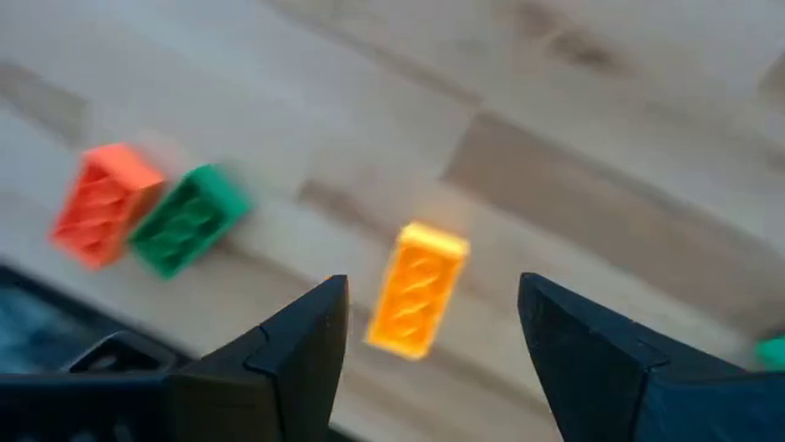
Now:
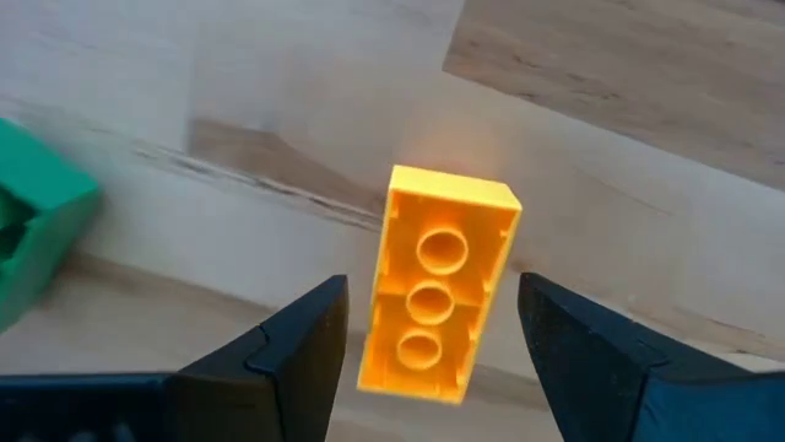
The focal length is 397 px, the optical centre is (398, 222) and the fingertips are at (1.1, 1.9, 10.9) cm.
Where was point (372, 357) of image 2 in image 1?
[375, 327]
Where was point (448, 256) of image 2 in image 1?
[427, 272]
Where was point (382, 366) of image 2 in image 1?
[380, 332]
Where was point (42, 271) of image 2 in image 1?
[210, 247]
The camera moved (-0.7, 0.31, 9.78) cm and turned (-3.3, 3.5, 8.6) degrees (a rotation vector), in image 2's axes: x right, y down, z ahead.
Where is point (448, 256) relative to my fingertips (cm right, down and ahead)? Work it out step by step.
Same point in image 1: (427, 272)
Lens distortion: small
Corrected for the turn = (427, 272) rotated by (3.3, -3.5, -8.6) degrees = (408, 246)
Parallax in x = 408 − 448 = -40 px
Pixels from centre = 408 − 398 = 10 px
Depth = (focal length × move right − pixels from centre × move ahead) ÷ parallax = (397 × (-0.7) − 10 × 9.78) ÷ (-40) = (-277.9 − 97.8) ÷ (-40) = -375.7 ÷ (-40) = 9.4 cm
Right of the camera = (x − centre x) × depth ÷ focal length = (448 − 398) × 9.4 ÷ 397 = 1.2 cm
Down from the camera = (y − centre y) × depth ÷ focal length = (256 − 222) × 9.4 ÷ 397 = 0.8 cm
From the fingertips = (right, down, depth) − fingertips = (1.2, 0.8, 9.4) − (1.1, 1.9, 10.9) = (0.1, -1.1, -1.5) cm
Between the fingers? maybe
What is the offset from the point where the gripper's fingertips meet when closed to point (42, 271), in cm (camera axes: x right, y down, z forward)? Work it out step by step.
Same point in image 1: (210, 247)
Lens distortion: small
Corrected for the turn = (210, 247) rotated by (3.3, -3.5, -8.6) degrees = (185, 255)
Parallax in x = 185 − 42 = 143 px
Pixels from centre = 185 − 398 = -213 px
Depth = (focal length × move right − pixels from centre × move ahead) ÷ parallax = (397 × (-0.7) − (-213) × 9.78) ÷ 143 = (-277.9 − (-2083.14)) ÷ 143 = 1805.24 ÷ 143 = 12.6 cm
Right of the camera ≈ -11.5 cm
Down from the camera ≈ 1.6 cm
From the fingertips = (right, down, depth) − fingertips = (-11.5, 1.6, 12.6) − (1.1, 1.9, 10.9) = (-12.6, -0.3, 1.7) cm
Between the fingers? no
